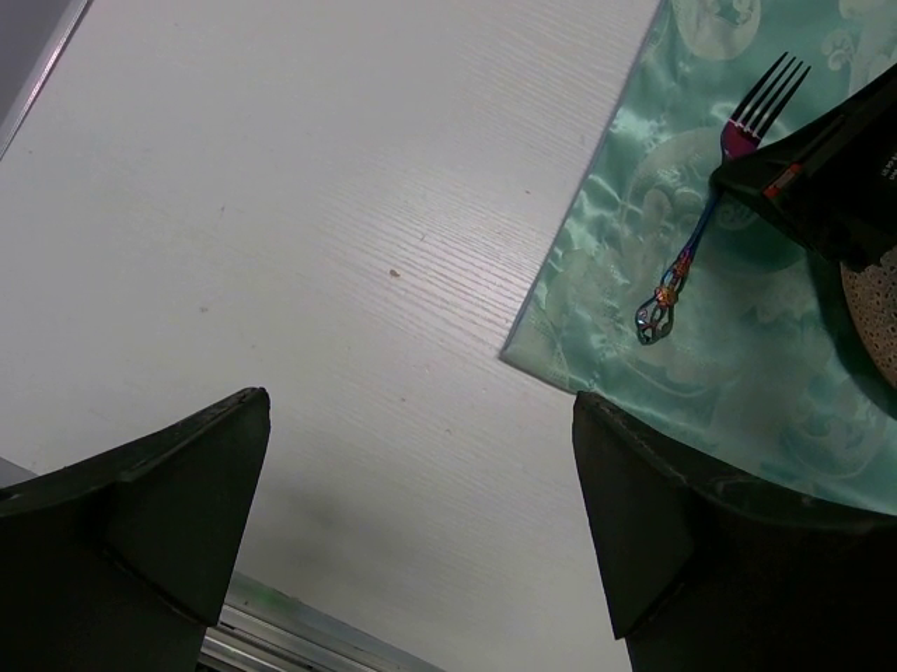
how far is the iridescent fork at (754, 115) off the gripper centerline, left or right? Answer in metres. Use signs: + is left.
-0.215
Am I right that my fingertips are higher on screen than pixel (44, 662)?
yes
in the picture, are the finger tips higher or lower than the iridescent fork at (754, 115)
lower
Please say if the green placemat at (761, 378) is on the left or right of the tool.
right
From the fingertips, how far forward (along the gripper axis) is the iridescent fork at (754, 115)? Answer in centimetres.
26.8
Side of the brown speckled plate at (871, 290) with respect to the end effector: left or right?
right
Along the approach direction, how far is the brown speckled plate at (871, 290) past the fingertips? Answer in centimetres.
16.9
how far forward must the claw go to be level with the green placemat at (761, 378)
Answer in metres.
0.124
